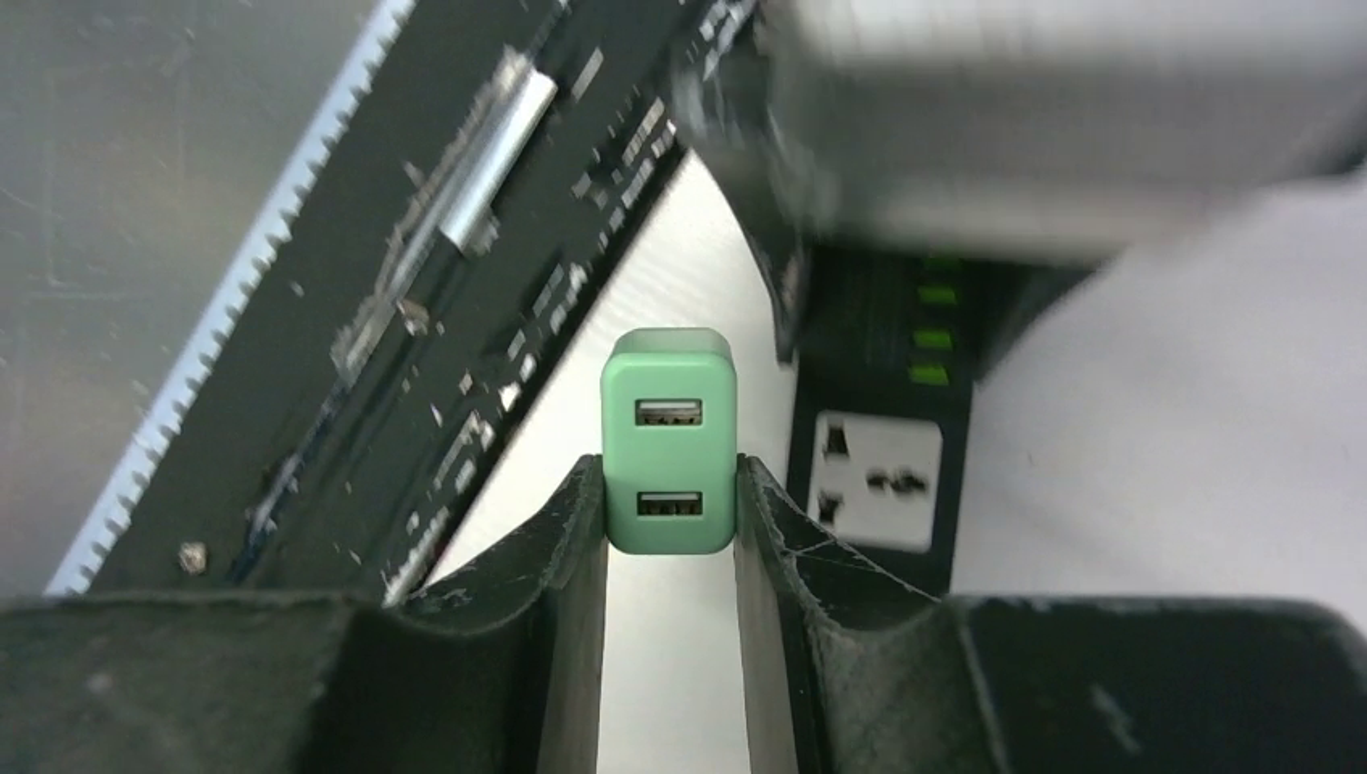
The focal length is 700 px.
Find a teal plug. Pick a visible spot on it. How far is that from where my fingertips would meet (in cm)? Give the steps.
Where the fingertips would meet: pixel (672, 468), depth ~ 15.0 cm
Teal plug: pixel (666, 386), depth ~ 12.9 cm
Forward = object depth - fingertip depth = 12.9 - 15.0 = -2.1 cm
Right of the fingertips ~ -0.1 cm
Down from the fingertips ~ -1.7 cm
Straight-line distance = sqrt(forward**2 + right**2 + down**2) = sqrt((-2.1)**2 + (-0.1)**2 + (-1.7)**2) = 2.7 cm
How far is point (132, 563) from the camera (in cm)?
27.0
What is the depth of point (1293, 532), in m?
0.213
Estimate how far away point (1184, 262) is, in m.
0.220
